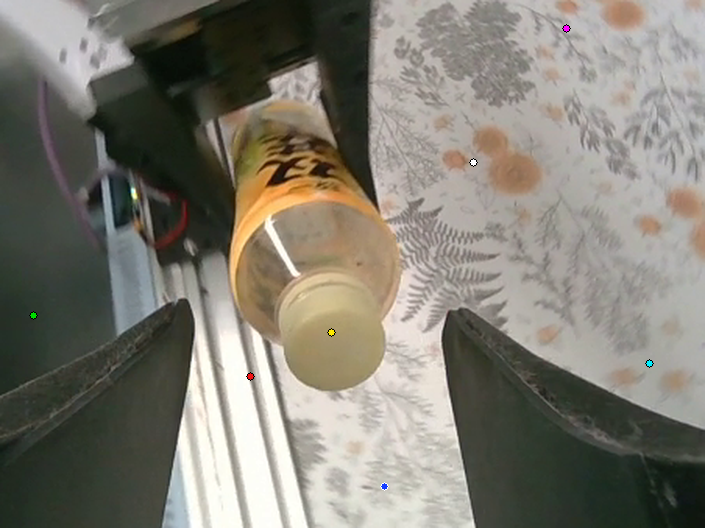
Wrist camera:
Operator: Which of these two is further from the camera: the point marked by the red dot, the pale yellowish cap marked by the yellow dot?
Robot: the point marked by the red dot
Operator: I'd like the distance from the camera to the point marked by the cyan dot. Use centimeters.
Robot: about 48.0 centimetres
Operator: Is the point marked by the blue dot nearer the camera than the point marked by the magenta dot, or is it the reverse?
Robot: the point marked by the blue dot
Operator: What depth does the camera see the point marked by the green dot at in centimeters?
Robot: about 57.3 centimetres
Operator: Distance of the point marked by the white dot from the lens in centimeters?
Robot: about 57.6 centimetres
